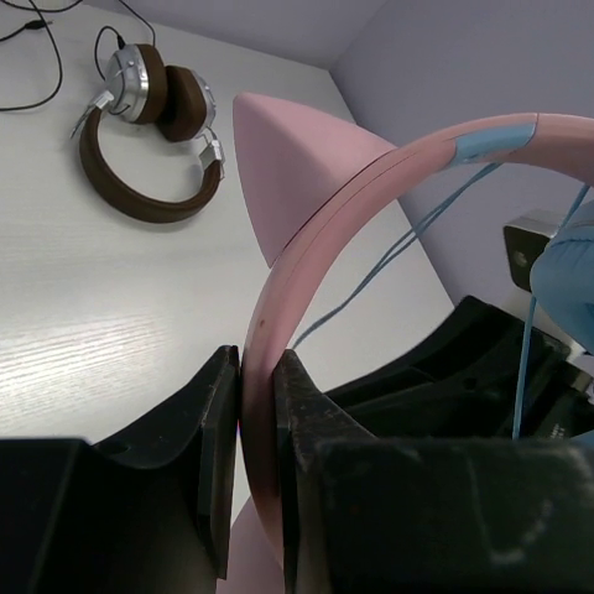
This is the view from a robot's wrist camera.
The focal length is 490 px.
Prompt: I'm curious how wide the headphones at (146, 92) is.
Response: It measures about 0.150 metres.

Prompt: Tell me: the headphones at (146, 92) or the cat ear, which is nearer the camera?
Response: The cat ear, I think.

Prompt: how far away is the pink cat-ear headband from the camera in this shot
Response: It's roughly 0.130 metres from the lens.

